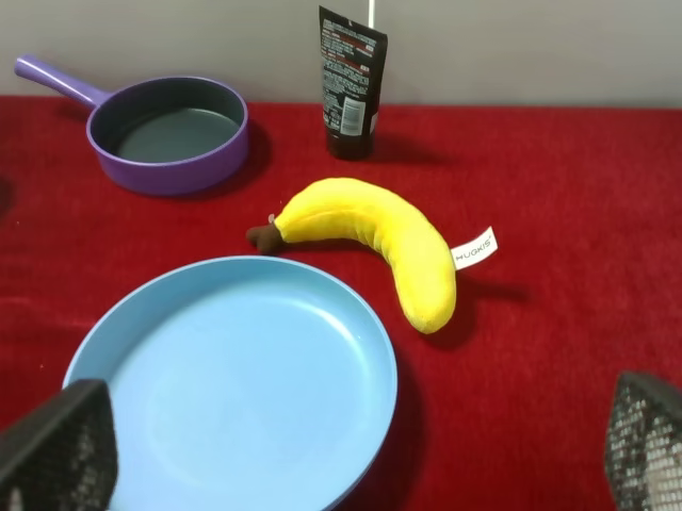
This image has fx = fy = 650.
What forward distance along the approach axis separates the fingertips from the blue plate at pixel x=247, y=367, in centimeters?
28.7 centimeters.

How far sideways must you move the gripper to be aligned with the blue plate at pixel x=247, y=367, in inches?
Left by 2.4 inches.

